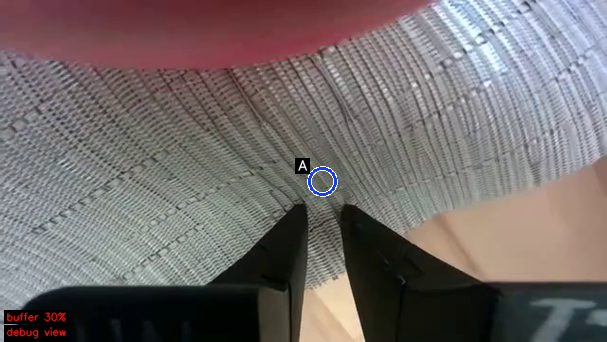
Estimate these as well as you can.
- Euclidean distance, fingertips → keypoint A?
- 1.9 cm
